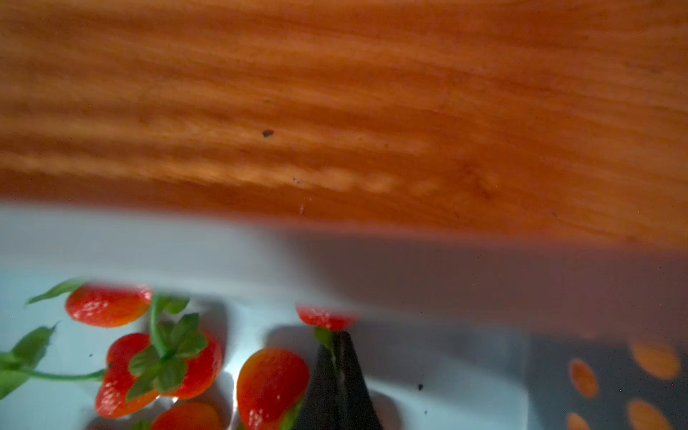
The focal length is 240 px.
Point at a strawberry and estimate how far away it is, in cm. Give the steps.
Pixel: (273, 375)
Opposite edges: (241, 369), (292, 407)
Size in the image = √((292 - 241)² + (407 - 369)²) = 64 px
Real size ≈ 2.3 cm
Depth = focal length × real size / size in the image = 240 × 2.3 / 64 = 8.6 cm
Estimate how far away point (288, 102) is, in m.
0.10
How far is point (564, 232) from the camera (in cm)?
8.9
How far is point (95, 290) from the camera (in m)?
0.09
